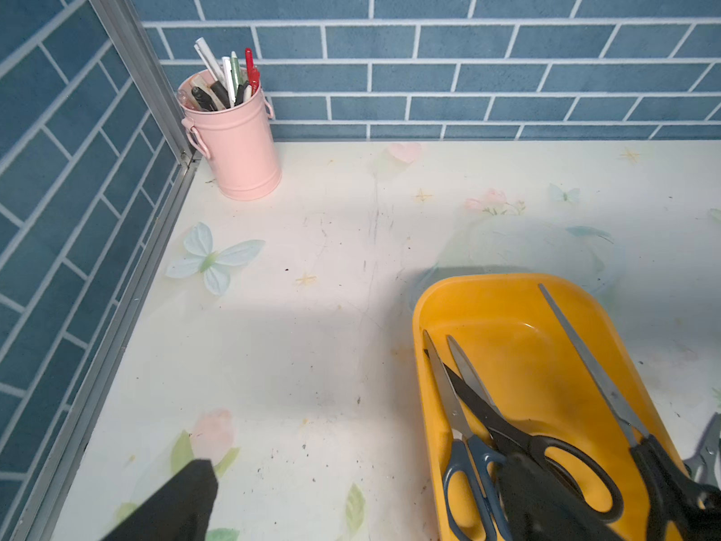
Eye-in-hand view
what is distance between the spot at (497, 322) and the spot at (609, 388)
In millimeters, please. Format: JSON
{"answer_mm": 107}
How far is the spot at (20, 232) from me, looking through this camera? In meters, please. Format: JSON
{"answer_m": 0.288}
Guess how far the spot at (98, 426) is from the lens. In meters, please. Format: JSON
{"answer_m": 0.276}
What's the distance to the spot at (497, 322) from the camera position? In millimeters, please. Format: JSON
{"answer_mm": 316}
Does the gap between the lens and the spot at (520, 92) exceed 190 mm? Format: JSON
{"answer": true}
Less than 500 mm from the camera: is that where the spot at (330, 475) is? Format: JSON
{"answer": true}
